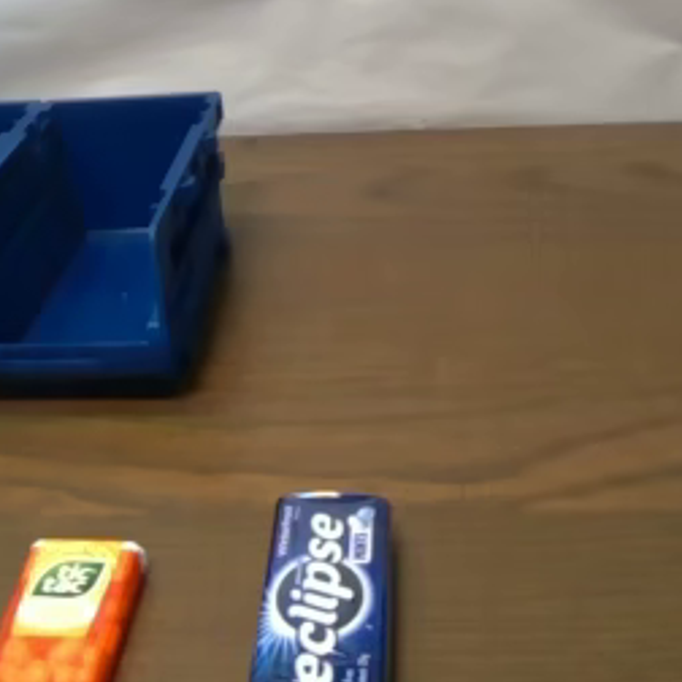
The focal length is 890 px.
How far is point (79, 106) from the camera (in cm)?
47.3
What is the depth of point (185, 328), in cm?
38.2
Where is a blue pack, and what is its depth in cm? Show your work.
Position in the image: (323, 653)
Edges: (261, 608), (391, 608)
Apparent size = 391 − 261 = 130 px
Physical size ≈ 3.8 cm
Distance = focal length × physical size / apparent size = 890 × 3.8 / 130 = 26.0 cm
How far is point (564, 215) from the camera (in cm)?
50.3
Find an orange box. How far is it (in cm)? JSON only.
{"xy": [52, 656], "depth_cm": 26.0}
